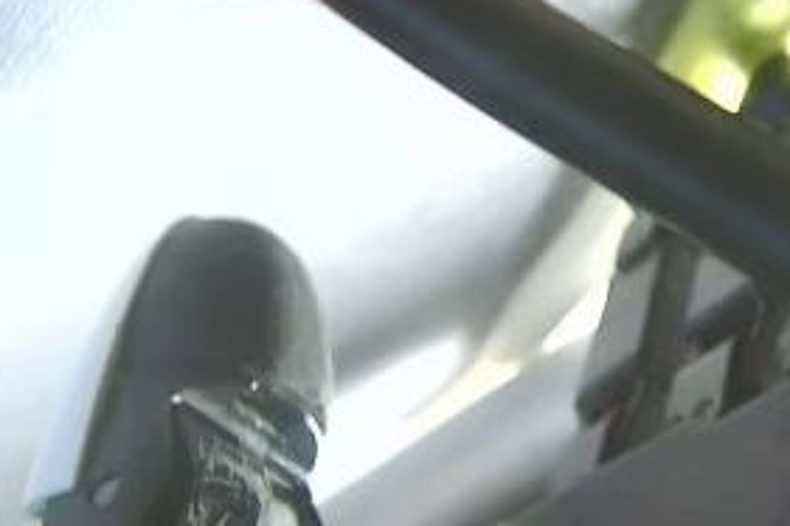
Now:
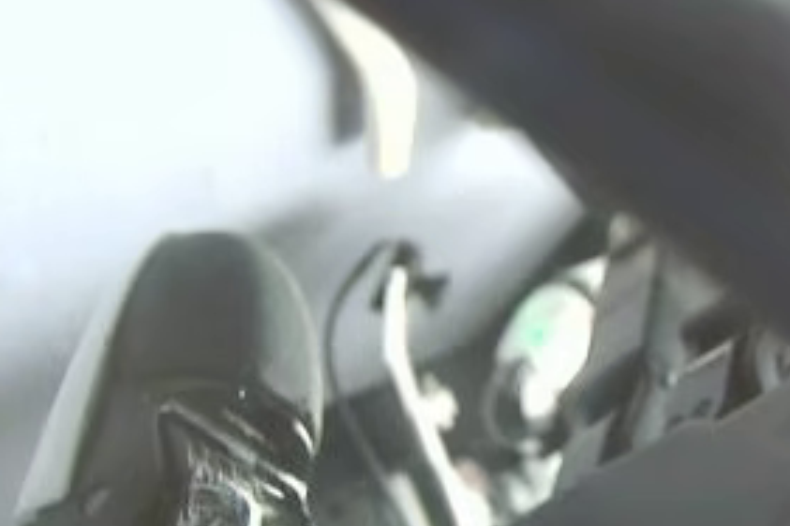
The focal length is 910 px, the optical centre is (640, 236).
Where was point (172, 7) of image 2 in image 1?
[399, 343]
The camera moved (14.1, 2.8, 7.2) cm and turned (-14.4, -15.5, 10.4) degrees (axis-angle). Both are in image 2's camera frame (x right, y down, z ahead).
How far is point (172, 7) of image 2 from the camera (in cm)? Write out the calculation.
In image 1: (399, 343)
Lens distortion: small
Corrected for the turn = (399, 343) rotated by (14.4, 15.5, -10.4) degrees = (652, 132)
Shift in x = 652 - 172 = 480 px
Pixels from centre = 652 - 640 = 12 px
Depth = (focal length * move right - pixels from centre * move ahead) / shift = (910 * 14.1 - 12 * 7.2) / 480 = (12831 - 86.4) / 480 = 12744.6 / 480 = 26.6 cm
